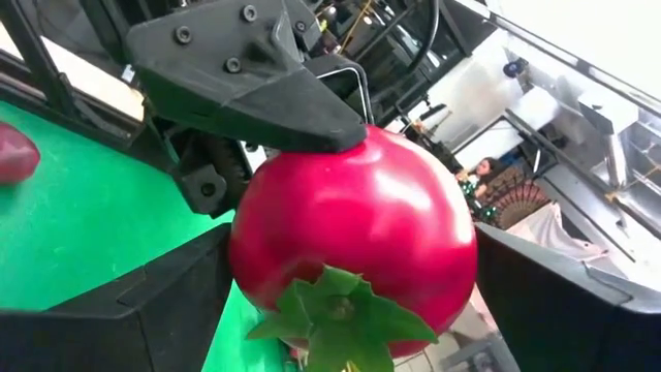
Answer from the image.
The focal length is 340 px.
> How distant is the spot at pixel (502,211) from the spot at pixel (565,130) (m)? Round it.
1.51 meters.
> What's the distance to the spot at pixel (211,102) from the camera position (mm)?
89 millimeters.
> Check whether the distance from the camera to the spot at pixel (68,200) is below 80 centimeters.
Yes.
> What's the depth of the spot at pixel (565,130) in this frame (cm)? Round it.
481 centimeters.
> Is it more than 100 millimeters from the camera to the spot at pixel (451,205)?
No.
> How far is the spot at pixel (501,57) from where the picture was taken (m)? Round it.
5.10 meters.
